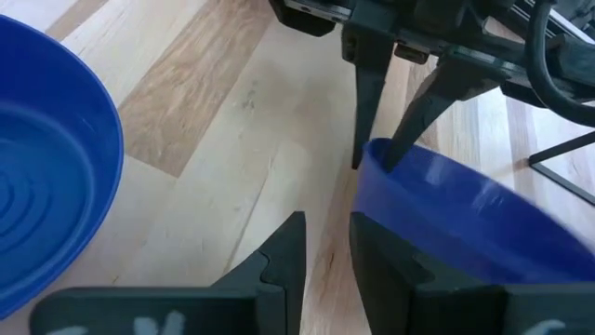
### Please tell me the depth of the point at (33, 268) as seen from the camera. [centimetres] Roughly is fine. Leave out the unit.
12

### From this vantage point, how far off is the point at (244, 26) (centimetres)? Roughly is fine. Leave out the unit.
22

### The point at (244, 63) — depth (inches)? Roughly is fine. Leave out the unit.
8

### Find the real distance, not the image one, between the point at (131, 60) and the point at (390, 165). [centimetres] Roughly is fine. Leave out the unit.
16

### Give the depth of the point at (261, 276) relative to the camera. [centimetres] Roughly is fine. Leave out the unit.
6

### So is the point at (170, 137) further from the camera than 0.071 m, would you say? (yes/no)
yes

